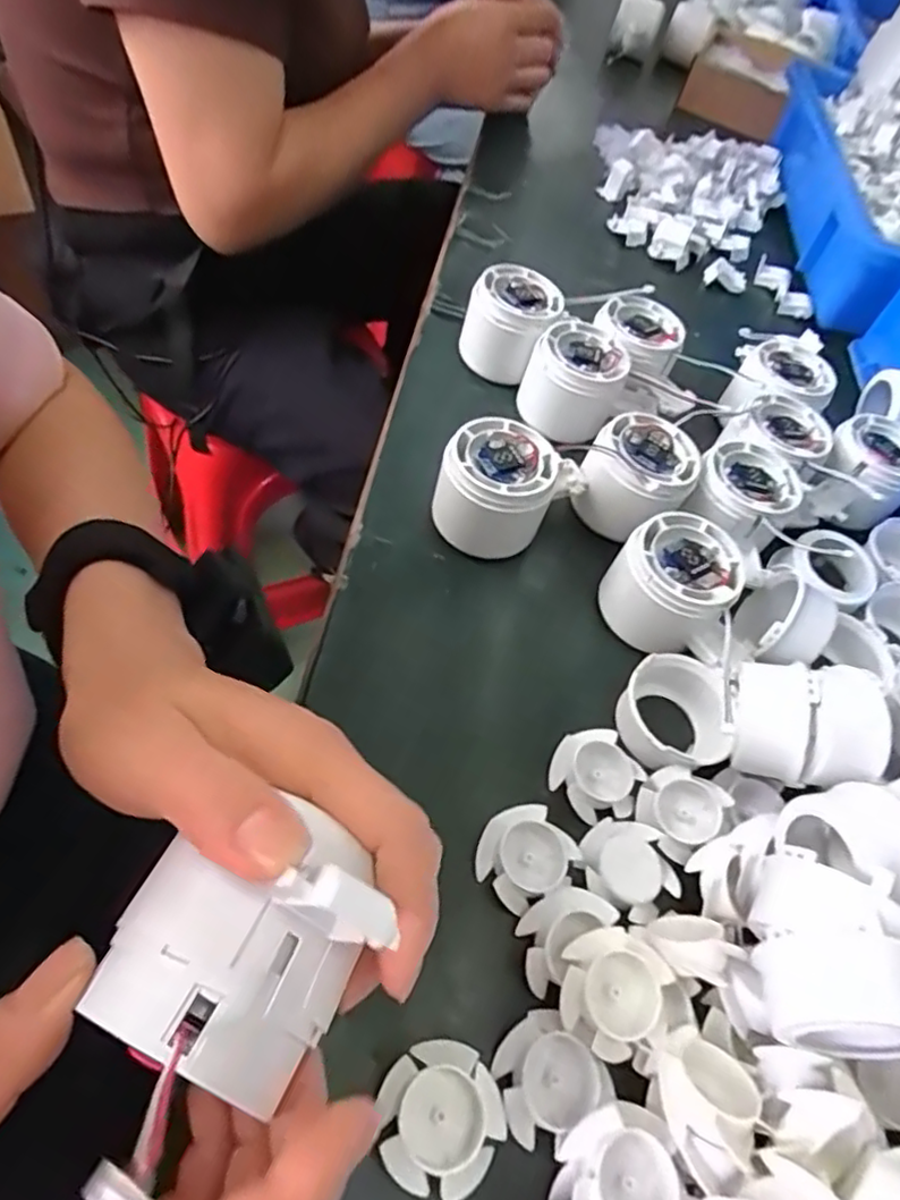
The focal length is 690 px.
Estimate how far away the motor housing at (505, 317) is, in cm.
45.3
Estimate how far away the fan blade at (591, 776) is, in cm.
30.4
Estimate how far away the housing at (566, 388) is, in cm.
43.3
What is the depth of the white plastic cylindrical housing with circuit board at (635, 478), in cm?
38.6
